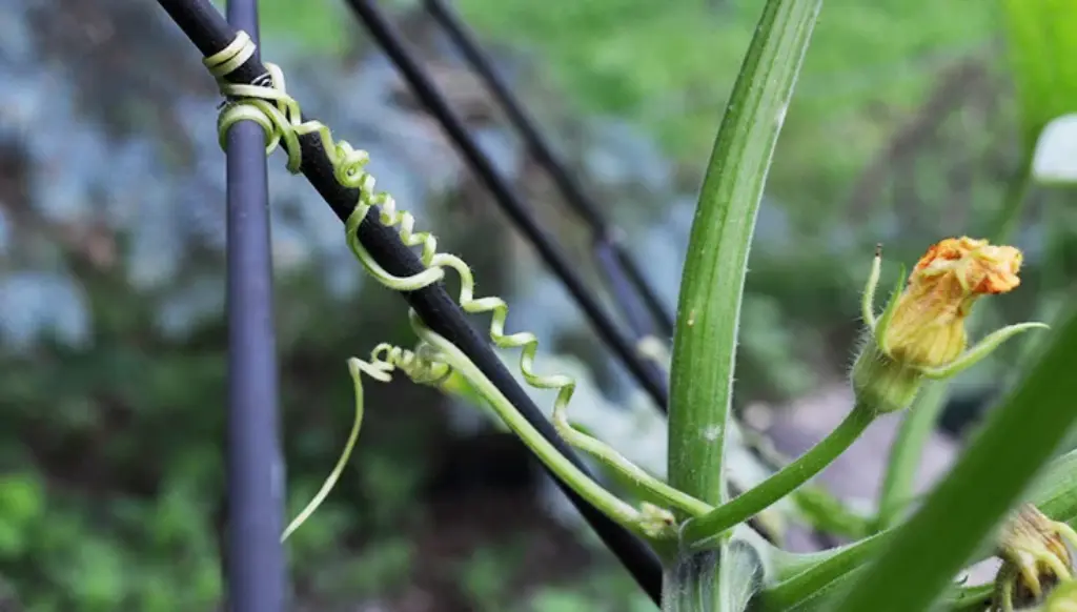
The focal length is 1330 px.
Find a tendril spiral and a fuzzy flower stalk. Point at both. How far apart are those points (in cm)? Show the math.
Tendril spiral: at (402, 221), depth ≈ 30.1 cm
Fuzzy flower stalk: at (895, 360), depth ≈ 28.8 cm
Offset in the image plane ≈ 11.3 cm
Depth offset = 30.1 − 28.8 = 1.3 cm
Distance = √(offset in the image plane² + depth offset²) = √(11.3² + 1.3²) = 11.4 cm
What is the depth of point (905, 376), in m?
0.287
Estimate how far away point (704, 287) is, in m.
0.320
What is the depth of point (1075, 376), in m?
0.187
